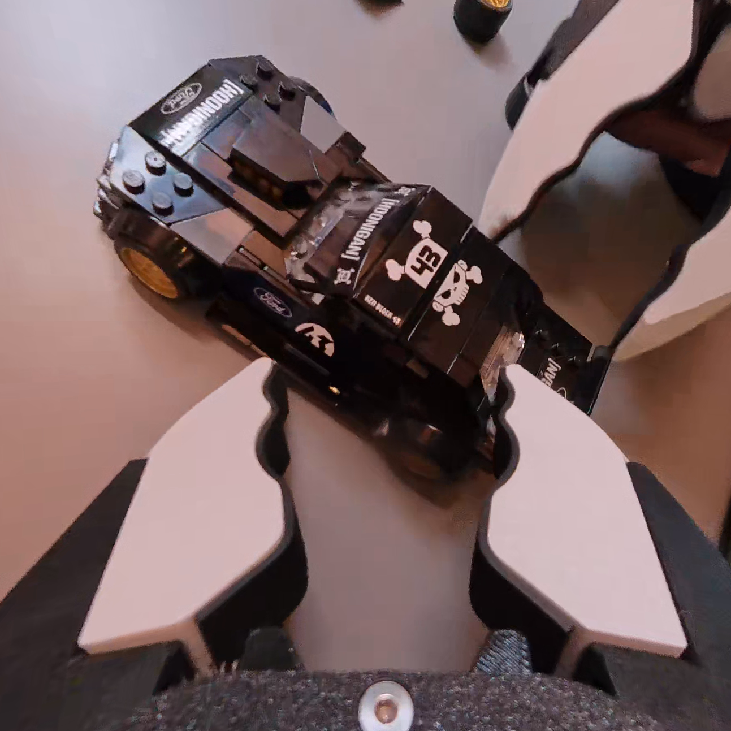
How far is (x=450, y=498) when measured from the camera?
0.160 meters

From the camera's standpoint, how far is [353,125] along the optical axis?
0.188 metres

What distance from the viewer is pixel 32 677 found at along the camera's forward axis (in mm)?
55

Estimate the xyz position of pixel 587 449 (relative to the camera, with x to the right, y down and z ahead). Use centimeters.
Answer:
(4.6, 1.8, 8.9)

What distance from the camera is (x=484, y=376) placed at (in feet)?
0.439

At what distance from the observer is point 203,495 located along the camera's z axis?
0.081 metres

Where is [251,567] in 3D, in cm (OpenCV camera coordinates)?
(-1.7, 3.1, 6.7)

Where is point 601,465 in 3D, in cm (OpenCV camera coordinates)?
(4.7, 2.0, 8.5)

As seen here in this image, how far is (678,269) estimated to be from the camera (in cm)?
14.5

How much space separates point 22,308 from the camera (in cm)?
13.4

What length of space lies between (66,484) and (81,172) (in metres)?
0.093

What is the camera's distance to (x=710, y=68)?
15.3cm

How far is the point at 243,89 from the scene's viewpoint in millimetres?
140
